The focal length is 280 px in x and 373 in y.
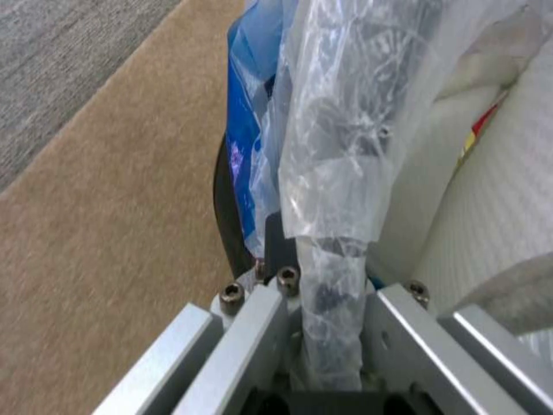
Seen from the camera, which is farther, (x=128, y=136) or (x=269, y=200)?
(x=128, y=136)

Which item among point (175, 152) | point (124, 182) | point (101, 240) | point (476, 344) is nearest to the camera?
point (476, 344)

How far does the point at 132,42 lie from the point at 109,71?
0.062 meters

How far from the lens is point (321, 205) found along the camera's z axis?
0.307 ft

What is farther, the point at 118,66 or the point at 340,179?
the point at 118,66

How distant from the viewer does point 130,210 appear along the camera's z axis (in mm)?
367

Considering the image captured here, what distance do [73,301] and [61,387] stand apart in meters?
0.067

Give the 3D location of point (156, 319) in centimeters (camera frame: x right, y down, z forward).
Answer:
(-14.0, 9.7, 33.0)

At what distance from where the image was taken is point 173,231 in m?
0.372

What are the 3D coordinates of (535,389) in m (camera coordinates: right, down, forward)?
(0.058, 0.030, 0.062)

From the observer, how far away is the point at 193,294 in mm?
352

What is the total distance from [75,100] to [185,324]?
1.475 ft

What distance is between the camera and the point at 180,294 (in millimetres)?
348

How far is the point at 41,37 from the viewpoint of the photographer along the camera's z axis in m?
0.434

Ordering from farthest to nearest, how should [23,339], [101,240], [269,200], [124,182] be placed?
1. [124,182]
2. [101,240]
3. [23,339]
4. [269,200]

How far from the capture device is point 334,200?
93 mm

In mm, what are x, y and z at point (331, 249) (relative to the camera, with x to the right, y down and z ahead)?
(19, 10, 92)

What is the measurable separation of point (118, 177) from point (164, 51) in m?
0.203

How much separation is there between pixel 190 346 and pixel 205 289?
29.6cm

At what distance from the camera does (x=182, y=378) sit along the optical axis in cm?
7.0

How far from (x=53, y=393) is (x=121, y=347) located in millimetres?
65

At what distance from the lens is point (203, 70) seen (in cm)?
48.7

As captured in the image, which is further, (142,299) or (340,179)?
(142,299)
